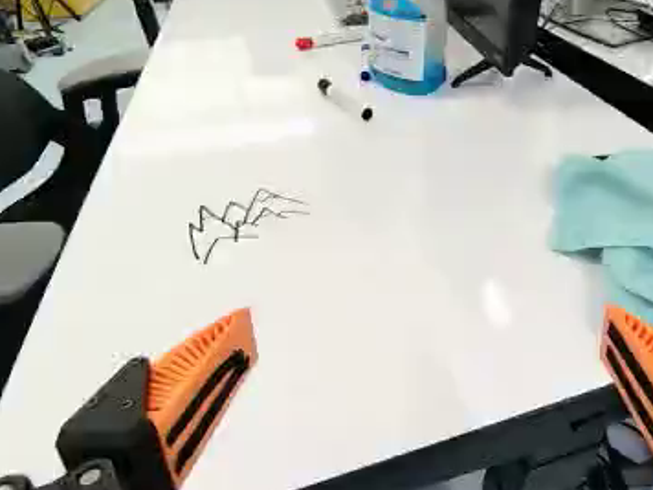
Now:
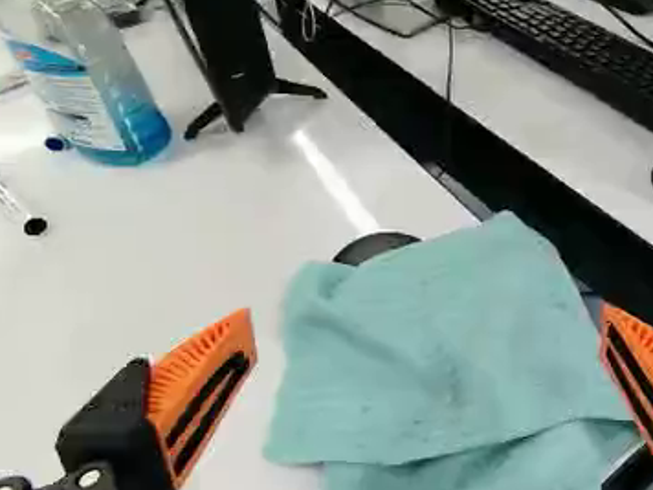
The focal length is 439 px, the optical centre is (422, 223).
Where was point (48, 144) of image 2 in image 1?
[362, 75]
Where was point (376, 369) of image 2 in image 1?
[637, 207]
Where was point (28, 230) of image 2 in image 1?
[363, 115]
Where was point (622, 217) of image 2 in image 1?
out of view
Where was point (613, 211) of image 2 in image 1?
out of view
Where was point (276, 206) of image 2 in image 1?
[528, 129]
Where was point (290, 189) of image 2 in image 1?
[538, 122]
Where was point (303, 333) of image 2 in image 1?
[573, 189]
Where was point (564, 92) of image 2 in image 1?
out of view
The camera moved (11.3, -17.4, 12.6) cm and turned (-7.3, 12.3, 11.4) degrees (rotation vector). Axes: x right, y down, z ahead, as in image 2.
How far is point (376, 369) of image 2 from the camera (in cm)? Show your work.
Same point in image 1: (637, 207)
Lens distortion: small
Without the rotation = (637, 207) rotated by (7.3, -12.3, -11.4) degrees = (521, 123)
Disparity in y = 123 - 369 = -246 px
Pixels from centre = 123 - 223 = -100 px
Depth = (focal length * move down - pixels from centre * move ahead) / disparity = (439 * (-17.4) - (-100) * 12.6) / (-246) = (-7638.6 - (-1260)) / (-246) = -6378.6 / (-246) = 25.9 cm
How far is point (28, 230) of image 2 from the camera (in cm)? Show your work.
Same point in image 1: (363, 115)
Lens distortion: small
Without the rotation = (363, 115) rotated by (7.3, -12.3, -11.4) degrees = (230, 70)
Disparity in x = 230 - 28 = 202 px
Pixels from centre = 230 - 422 = -192 px
Depth = (focal length * move right - pixels from centre * move ahead) / disparity = (439 * 11.3 - (-192) * 12.6) / 202 = (4960.7 - (-2419.2)) / 202 = 7379.9 / 202 = 36.5 cm
